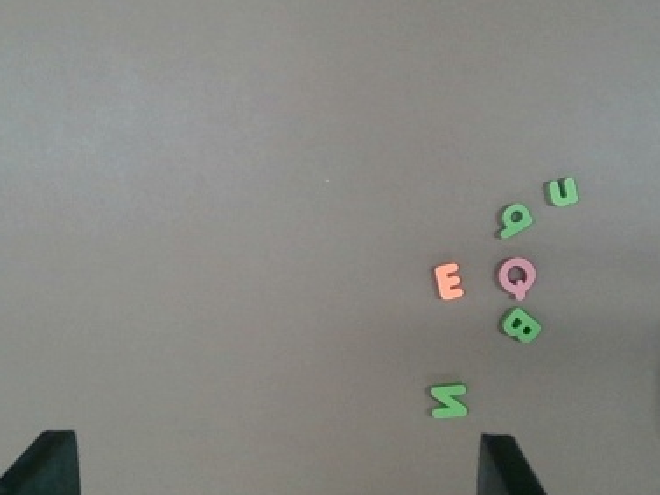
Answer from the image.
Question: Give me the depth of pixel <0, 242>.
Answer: It's 0.627 metres away.

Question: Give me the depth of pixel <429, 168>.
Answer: It's 0.623 metres away.

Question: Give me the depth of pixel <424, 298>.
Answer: It's 0.634 metres away.

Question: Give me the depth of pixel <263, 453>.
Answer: It's 0.648 metres away.

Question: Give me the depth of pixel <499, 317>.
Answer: It's 0.636 metres away.

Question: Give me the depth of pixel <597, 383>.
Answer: It's 0.643 metres away.

